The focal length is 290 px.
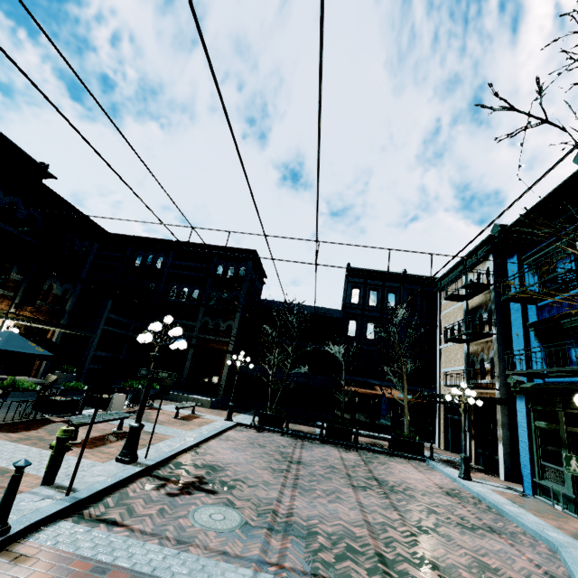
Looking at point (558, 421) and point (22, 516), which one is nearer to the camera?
point (22, 516)

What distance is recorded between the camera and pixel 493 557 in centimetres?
579

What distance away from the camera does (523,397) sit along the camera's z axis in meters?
11.6

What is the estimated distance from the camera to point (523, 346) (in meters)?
12.1

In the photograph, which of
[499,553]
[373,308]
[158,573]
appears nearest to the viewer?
[158,573]

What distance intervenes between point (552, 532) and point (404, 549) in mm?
4981

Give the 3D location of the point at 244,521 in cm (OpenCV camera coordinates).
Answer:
(-85, 441, 548)

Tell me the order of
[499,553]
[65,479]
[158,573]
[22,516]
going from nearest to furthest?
[158,573]
[22,516]
[65,479]
[499,553]

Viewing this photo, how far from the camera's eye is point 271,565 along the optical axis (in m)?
4.34

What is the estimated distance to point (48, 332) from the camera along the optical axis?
16.3m

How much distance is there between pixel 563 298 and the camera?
35.2ft

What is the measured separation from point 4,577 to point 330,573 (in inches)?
164

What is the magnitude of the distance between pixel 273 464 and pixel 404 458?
8.32 metres

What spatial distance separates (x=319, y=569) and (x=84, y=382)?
18819 millimetres

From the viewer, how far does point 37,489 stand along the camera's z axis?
5059mm

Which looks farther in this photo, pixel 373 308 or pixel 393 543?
pixel 373 308

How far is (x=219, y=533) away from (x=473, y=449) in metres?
15.7

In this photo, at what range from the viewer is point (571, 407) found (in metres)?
9.70

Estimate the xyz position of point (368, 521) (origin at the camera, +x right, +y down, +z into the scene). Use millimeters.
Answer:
(1762, 5186, 6445)

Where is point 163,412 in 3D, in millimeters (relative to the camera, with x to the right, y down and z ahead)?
(-6437, 6298, 14766)

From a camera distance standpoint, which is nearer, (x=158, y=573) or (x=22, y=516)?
(x=158, y=573)

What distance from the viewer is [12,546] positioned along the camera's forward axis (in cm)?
380

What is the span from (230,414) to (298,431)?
392cm
